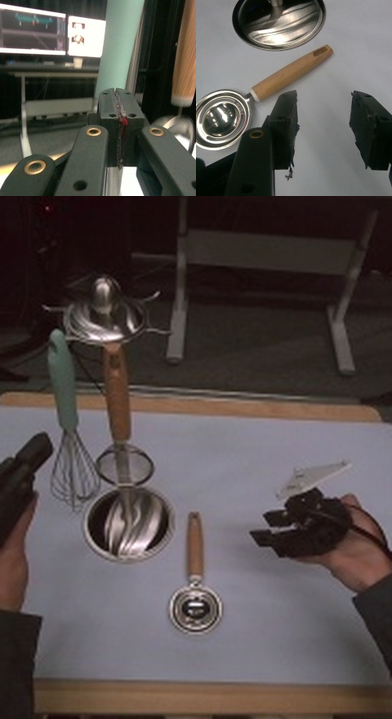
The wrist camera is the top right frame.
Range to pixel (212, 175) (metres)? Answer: 0.065
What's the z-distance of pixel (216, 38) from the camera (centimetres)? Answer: 27.6
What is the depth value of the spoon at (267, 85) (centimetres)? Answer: 21.7
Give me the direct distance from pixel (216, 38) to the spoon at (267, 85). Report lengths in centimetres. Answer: 12.8
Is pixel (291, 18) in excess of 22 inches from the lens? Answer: No.
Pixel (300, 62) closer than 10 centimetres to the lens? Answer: No.
